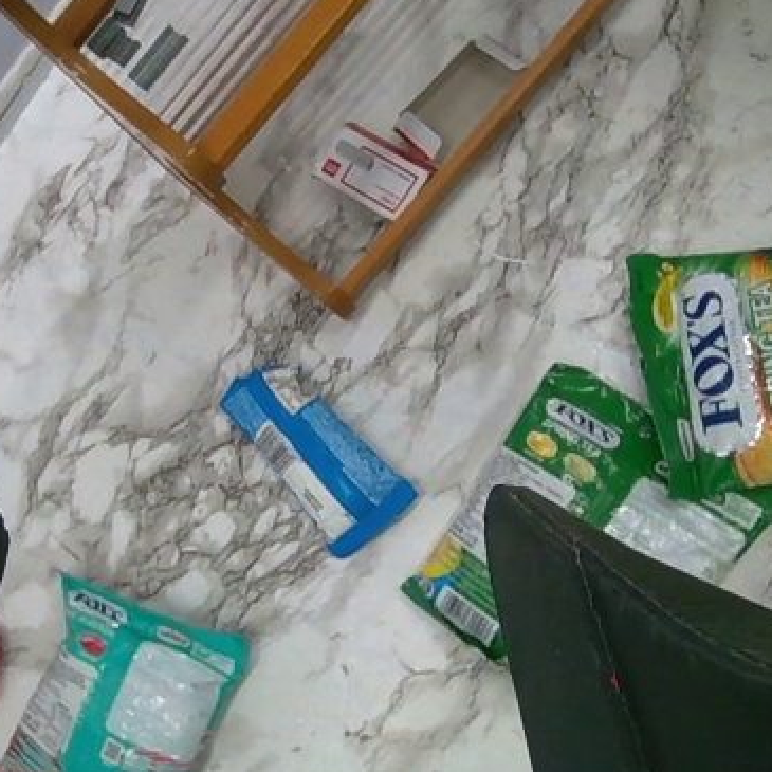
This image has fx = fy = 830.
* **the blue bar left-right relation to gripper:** right
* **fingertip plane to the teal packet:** 7.3 cm
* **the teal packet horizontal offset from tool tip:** left 8.9 cm
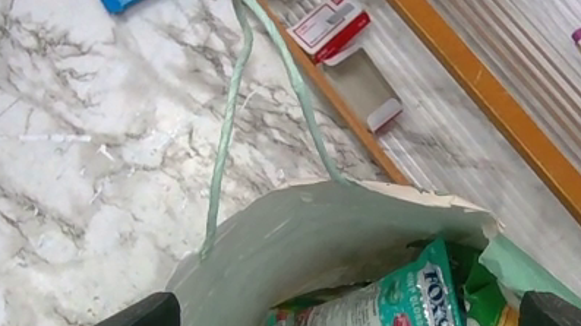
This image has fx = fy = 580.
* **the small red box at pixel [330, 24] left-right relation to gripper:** left
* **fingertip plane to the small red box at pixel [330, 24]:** 40.3 cm
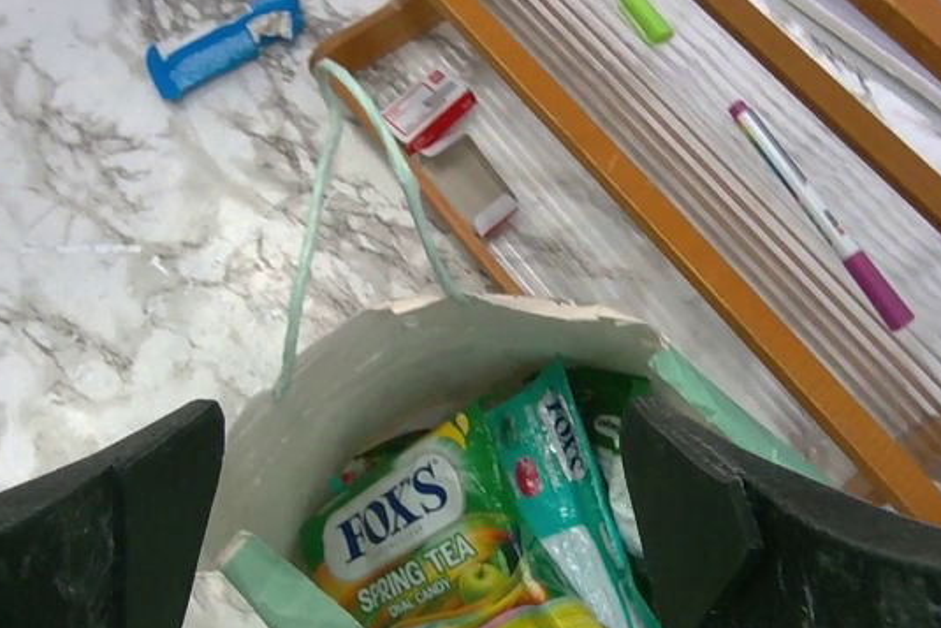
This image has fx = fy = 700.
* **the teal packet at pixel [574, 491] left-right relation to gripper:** right
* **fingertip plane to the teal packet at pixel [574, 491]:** 6.1 cm
